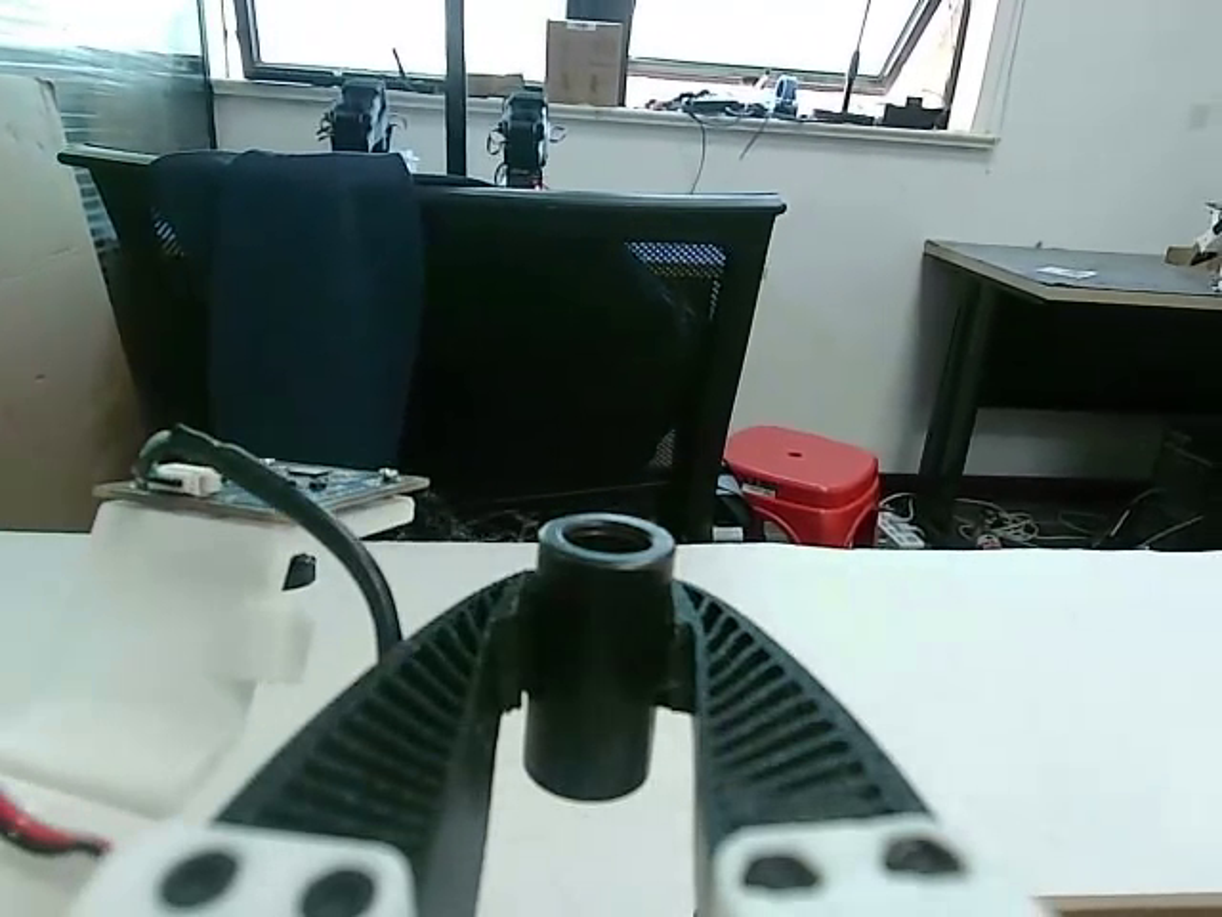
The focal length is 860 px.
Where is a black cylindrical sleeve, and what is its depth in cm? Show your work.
Pixel: (602, 660)
Edge pixels: (594, 800), (605, 513)
Size in the image = √((605 − 594)² + (800 − 513)²) = 287 px
Physical size ≈ 4.5 cm
Distance from the camera = focal length × physical size / size in the image = 860 × 4.5 / 287 = 13.5 cm
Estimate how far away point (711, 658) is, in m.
0.112
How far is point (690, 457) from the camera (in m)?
0.863
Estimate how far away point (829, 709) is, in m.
0.101
